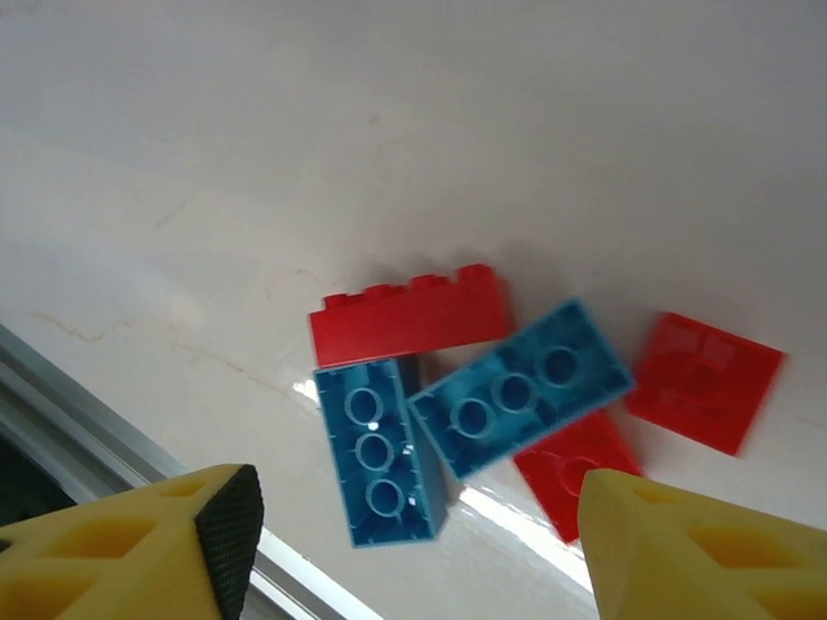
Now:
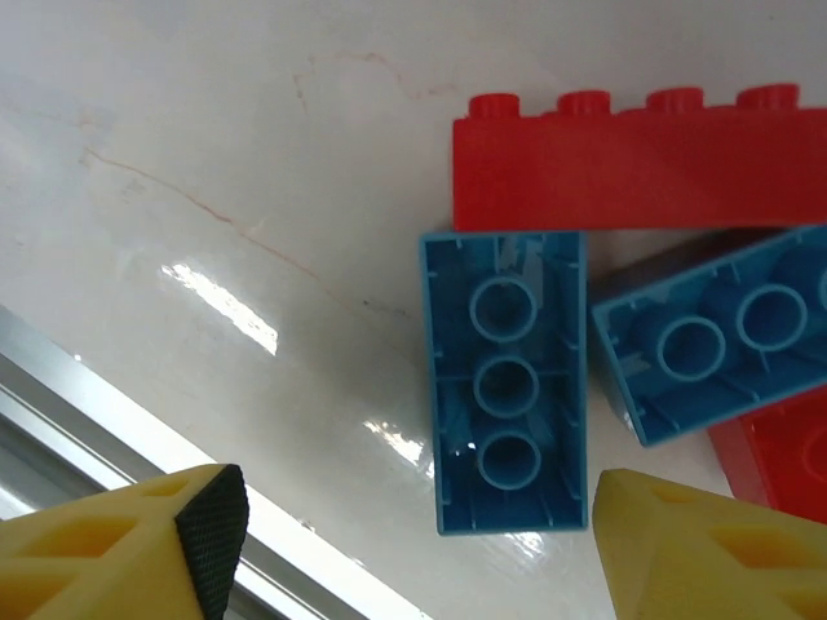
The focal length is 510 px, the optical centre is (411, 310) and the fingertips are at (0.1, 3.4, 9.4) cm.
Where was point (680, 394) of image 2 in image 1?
[475, 446]
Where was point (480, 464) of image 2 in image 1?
[369, 501]
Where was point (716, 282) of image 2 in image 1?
[481, 374]
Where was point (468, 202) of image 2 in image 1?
[324, 351]
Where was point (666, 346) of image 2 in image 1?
[459, 417]
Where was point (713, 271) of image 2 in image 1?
[469, 369]
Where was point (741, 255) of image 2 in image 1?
[479, 358]
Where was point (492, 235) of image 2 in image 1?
[341, 367]
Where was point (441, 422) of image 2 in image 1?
[341, 476]
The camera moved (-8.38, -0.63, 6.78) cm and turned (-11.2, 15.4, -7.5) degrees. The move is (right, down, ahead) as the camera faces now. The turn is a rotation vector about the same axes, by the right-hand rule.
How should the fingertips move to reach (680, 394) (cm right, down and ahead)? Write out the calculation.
In image 1: (475, 446)
Lens distortion: small
Without the rotation = (475, 446) rotated by (11.2, -15.4, 7.5) degrees = (326, 342)
Parallax in x = 326 − 680 = -354 px
Pixels from centre = 326 − 411 = -85 px
Depth = (focal length × move right − pixels from centre × move ahead) ÷ parallax = (510 × (-8.38) − (-85) × 6.78) ÷ (-354) = (-4273.8 − (-576.3)) ÷ (-354) = -3697.5 ÷ (-354) = 10.4 cm
Right of the camera = (x − centre x) × depth ÷ focal length = (680 − 411) × 10.4 ÷ 510 = 5.5 cm
Down from the camera = (y − centre y) × depth ÷ focal length = (394 − 310) × 10.4 ÷ 510 = 1.7 cm
Offset = (right, down, depth) − fingertips = (5.5, 1.7, 10.4) − (0.1, 3.4, 9.4) = (5.4, -1.7, 1.0) cm
Would the fingertips close on that exact spot? no
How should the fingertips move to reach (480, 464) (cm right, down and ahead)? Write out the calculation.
In image 1: (369, 501)
Lens distortion: small
Without the rotation = (369, 501) rotated by (11.2, -15.4, 7.5) degrees = (211, 386)
Parallax in x = 211 − 480 = -269 px
Pixels from centre = 211 − 411 = -200 px
Depth = (focal length × move right − pixels from centre × move ahead) ÷ parallax = (510 × (-8.38) − (-200) × 6.78) ÷ (-269) = (-4273.8 − (-1356)) ÷ (-269) = -2917.8 ÷ (-269) = 10.8 cm
Right of the camera = (x − centre x) × depth ÷ focal length = (480 − 411) × 10.8 ÷ 510 = 1.5 cm
Down from the camera = (y − centre y) × depth ÷ focal length = (464 − 310) × 10.8 ÷ 510 = 3.3 cm
Offset = (right, down, depth) − fingertips = (1.5, 3.3, 10.8) − (0.1, 3.4, 9.4) = (1.4, -0.1, 1.4) cm
Would the fingertips close on that exact spot? maybe
